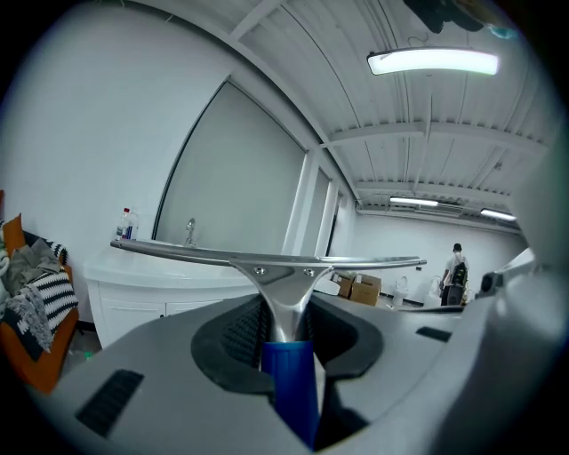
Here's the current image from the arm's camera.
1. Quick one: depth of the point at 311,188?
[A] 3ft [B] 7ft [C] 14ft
[B]
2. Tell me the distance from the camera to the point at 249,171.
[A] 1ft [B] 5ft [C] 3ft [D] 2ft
[B]
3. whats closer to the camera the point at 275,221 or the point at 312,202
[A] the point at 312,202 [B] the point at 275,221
[B]
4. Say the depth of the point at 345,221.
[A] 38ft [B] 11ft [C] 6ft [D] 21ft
[B]
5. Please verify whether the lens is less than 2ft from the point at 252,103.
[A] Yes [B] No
[B]
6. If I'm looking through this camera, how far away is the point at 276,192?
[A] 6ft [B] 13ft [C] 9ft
[A]
